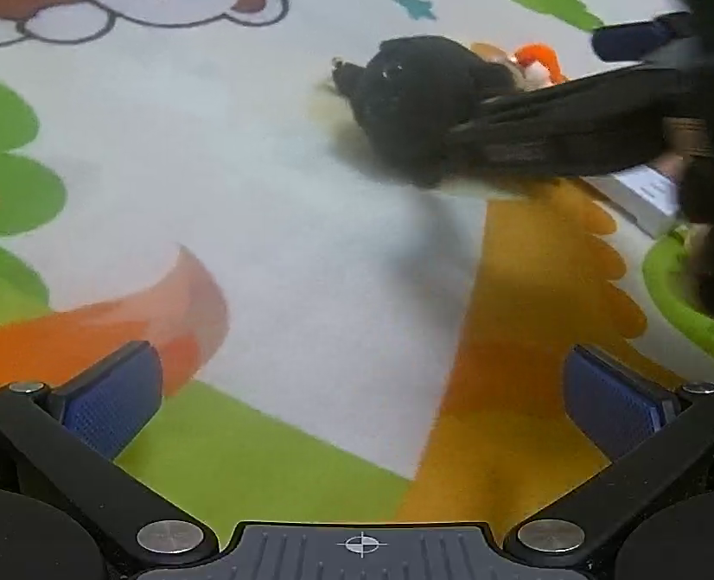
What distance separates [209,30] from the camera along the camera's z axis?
40.7 cm

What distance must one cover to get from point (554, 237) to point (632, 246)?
47mm

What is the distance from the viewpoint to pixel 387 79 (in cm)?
30.1

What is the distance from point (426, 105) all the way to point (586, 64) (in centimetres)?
35.9

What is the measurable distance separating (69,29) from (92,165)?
129 millimetres

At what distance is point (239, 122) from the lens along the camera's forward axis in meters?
0.338

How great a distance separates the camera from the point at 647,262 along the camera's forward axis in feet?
1.016

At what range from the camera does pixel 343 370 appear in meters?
0.218

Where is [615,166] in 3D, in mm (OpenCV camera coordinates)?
(86, -39, 201)

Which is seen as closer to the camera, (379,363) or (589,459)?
(589,459)

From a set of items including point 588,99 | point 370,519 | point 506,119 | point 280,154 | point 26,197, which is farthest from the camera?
point 280,154

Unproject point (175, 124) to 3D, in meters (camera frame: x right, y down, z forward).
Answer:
(-0.095, -0.084, 0.321)

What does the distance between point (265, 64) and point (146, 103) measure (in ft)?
0.345

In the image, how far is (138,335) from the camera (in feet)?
0.689

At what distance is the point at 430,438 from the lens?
0.199m

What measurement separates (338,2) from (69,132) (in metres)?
0.294

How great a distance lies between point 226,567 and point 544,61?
0.431 m

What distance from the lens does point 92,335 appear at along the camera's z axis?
20.5 cm

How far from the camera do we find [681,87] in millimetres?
167

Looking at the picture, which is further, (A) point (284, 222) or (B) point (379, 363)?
(A) point (284, 222)

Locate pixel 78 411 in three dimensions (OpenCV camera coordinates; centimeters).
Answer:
(-4.8, 2.2, 10.5)

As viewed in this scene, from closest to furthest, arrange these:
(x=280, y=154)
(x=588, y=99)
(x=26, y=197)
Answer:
(x=588, y=99), (x=26, y=197), (x=280, y=154)

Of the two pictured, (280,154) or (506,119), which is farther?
(280,154)
